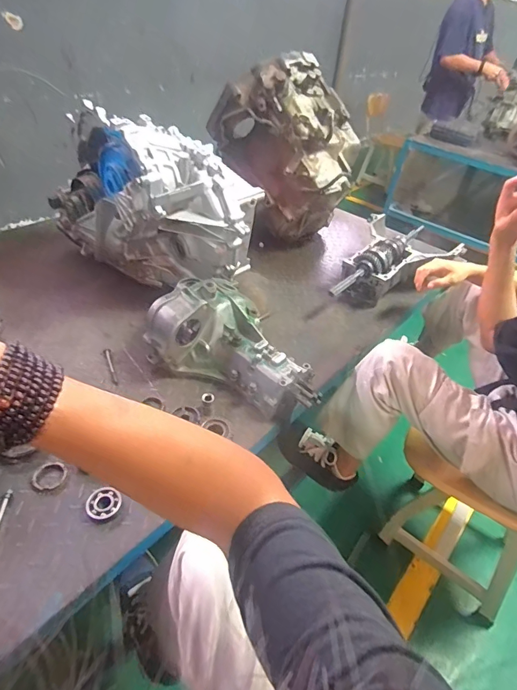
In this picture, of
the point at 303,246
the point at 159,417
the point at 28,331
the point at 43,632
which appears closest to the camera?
the point at 159,417

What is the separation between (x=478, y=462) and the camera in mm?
886

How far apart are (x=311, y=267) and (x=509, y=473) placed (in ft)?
2.526

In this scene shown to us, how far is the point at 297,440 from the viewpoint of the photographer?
1221 mm

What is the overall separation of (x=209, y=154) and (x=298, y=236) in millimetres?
493

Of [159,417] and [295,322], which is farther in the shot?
[295,322]

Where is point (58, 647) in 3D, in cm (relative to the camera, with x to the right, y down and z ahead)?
(-26.2, 39.5, 53.4)

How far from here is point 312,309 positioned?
111.2cm

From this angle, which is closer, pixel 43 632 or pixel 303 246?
pixel 43 632

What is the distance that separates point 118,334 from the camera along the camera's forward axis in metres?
0.972

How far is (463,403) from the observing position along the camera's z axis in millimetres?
879

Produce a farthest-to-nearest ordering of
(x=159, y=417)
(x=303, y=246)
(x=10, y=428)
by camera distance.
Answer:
(x=303, y=246)
(x=159, y=417)
(x=10, y=428)

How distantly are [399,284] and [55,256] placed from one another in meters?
1.016

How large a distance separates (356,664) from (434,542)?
4.215 feet

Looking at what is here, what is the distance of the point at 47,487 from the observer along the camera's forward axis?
65.1 cm

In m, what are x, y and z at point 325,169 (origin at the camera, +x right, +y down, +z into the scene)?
(0.202, -0.526, 1.223)

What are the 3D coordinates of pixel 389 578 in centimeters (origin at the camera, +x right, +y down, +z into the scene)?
(39.6, 70.7, 123.9)

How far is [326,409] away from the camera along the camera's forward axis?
105.2 cm

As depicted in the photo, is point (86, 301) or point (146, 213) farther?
point (86, 301)

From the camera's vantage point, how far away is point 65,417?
0.867ft

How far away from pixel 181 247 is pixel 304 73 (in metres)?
0.640

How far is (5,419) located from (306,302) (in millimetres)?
952

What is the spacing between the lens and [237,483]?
326 millimetres
